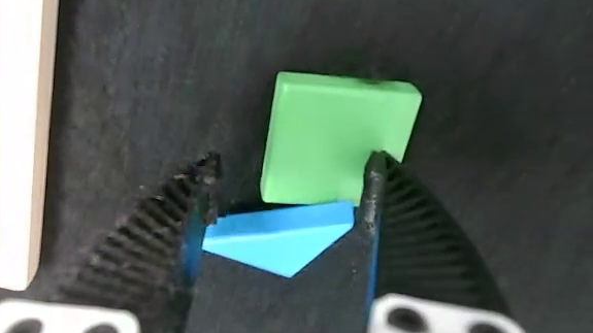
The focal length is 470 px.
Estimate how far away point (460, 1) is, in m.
0.108
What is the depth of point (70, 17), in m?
0.111
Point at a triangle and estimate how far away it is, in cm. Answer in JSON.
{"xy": [278, 236], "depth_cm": 12.9}
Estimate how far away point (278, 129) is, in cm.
12.0
